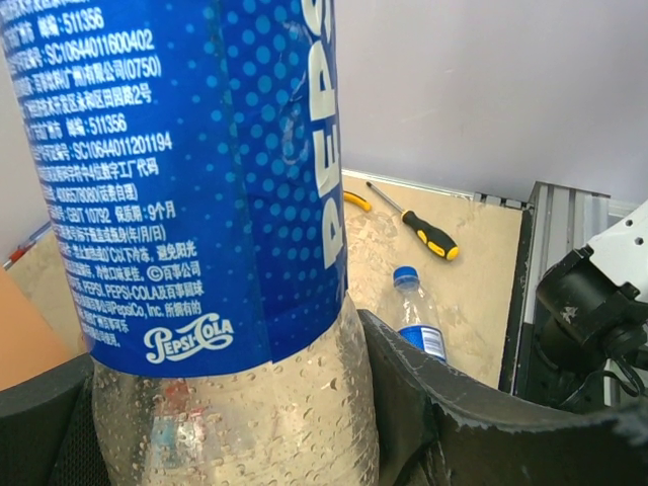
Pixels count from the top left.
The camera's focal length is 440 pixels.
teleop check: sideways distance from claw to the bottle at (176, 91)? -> 0.8 cm to the left
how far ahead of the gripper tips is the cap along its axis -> 25.3 cm
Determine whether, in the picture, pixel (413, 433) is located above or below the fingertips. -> below
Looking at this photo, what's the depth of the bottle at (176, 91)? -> 6.1 cm
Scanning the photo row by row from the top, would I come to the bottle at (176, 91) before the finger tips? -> yes
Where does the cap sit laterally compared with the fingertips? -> 15.4 cm to the right
